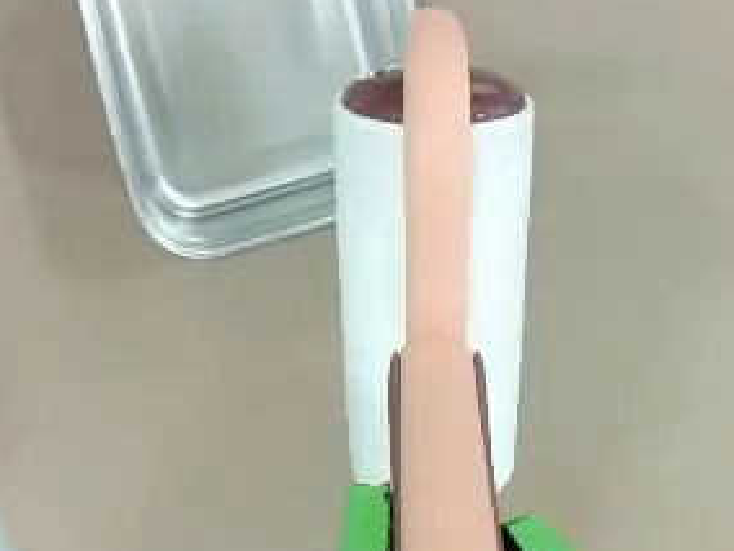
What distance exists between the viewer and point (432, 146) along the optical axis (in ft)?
0.548

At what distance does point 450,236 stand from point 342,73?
273 millimetres

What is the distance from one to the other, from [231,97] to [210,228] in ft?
0.216

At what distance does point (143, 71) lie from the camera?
15.80 inches

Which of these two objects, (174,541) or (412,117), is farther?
(174,541)

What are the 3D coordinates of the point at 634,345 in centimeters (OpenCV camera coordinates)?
(14.9, 3.9, 51.0)

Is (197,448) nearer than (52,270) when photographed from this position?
No

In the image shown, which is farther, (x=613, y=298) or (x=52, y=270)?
(x=613, y=298)

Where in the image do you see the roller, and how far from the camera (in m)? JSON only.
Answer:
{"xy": [435, 252], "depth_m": 0.169}

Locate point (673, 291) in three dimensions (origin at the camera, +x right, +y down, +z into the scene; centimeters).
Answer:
(17.1, 0.8, 50.8)

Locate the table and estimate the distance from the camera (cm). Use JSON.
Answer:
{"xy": [681, 197], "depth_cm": 49.5}

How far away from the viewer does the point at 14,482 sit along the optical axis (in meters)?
0.431

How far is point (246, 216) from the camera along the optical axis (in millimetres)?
391

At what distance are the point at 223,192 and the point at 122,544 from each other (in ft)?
0.607

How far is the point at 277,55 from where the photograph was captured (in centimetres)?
41.7

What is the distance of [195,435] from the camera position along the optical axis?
0.452 meters

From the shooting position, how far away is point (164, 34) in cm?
40.1

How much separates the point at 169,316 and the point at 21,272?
72 millimetres

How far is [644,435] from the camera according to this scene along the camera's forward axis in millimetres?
528
